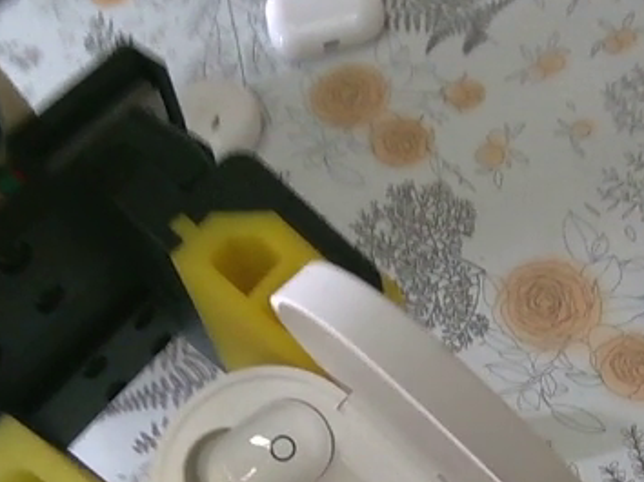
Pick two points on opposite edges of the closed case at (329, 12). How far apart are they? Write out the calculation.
Physical span ≈ 5.8 cm
Opposite edges: (267, 29), (380, 0)
Apparent span = sqrt((380 - 267)^2 + (29 - 0)^2) = 117 px
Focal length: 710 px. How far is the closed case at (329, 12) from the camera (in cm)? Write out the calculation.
Distance from the camera = focal length * physical span / apparent span = 710 * 5.8 / 117 = 35.2 cm
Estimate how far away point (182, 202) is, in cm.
12.8
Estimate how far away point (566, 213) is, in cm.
30.5
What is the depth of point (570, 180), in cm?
31.1
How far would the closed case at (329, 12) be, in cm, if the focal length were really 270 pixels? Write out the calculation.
Distance from the camera = focal length * physical span / apparent span = 270 * 5.8 / 117 = 13.4 cm
